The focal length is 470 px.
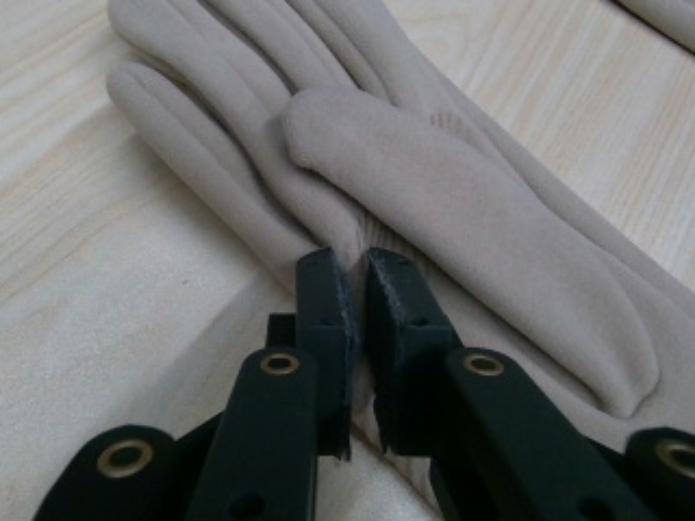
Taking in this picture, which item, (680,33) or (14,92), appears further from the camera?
(680,33)

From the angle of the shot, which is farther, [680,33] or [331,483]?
[680,33]

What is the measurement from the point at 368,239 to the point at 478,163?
0.106ft

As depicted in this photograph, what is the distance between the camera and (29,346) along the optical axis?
9.8cm

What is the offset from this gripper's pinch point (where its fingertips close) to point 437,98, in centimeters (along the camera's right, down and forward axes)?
(2.5, -5.3, 2.2)

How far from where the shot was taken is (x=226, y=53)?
0.118 m

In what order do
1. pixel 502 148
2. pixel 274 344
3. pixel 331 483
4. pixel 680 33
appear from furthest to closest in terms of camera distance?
1. pixel 680 33
2. pixel 502 148
3. pixel 331 483
4. pixel 274 344

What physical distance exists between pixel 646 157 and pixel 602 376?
92 mm

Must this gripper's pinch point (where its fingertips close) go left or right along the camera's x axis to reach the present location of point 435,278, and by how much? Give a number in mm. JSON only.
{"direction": "right", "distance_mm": 18}

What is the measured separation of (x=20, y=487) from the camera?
0.290 ft

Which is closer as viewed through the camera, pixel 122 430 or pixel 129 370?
pixel 122 430

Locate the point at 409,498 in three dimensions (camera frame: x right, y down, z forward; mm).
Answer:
(13, 51, 102)

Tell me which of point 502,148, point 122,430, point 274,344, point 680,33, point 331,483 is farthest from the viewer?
point 680,33

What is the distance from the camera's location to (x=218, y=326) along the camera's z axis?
0.109m

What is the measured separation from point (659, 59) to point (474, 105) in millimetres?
83

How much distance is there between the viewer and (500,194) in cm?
10.9

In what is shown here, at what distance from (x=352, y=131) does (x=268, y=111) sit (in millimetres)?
23

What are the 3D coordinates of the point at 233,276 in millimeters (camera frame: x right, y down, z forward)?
(-27, 4, 110)

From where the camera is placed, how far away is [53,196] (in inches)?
4.37

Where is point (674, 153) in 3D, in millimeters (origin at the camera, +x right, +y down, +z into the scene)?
(106, -35, 162)

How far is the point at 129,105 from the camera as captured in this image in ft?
0.342

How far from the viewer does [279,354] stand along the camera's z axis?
0.072 meters

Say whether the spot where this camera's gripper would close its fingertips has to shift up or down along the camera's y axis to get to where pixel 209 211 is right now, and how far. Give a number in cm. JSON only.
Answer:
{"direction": "up", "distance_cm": 1.9}

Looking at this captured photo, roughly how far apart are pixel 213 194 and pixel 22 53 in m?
0.080

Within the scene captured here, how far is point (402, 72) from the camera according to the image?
13.4 centimetres

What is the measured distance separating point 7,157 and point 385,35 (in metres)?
0.106

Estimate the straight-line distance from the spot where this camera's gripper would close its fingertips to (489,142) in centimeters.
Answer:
6.0
